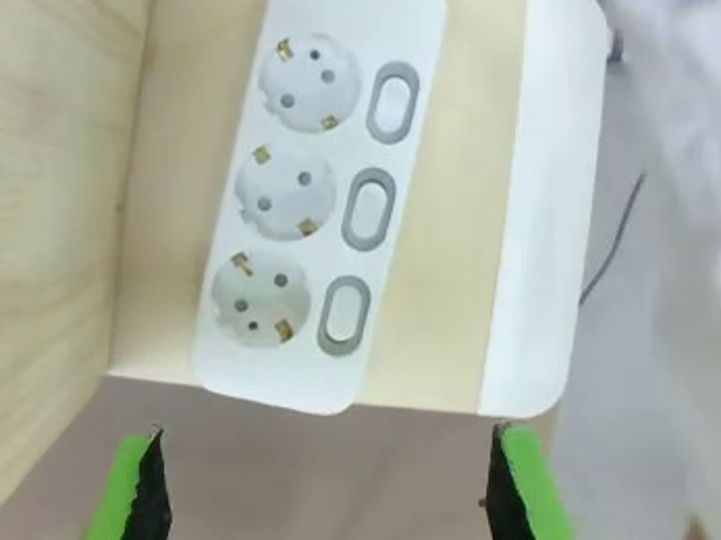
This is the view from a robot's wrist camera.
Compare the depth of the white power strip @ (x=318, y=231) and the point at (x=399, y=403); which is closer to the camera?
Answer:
white power strip @ (x=318, y=231)
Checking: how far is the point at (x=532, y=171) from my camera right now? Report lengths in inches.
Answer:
13.2
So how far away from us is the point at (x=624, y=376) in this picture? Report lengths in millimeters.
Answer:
1384
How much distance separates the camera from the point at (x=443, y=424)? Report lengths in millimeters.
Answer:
394
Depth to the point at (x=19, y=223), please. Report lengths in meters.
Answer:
0.183
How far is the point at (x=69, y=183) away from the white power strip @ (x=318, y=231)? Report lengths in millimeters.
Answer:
99
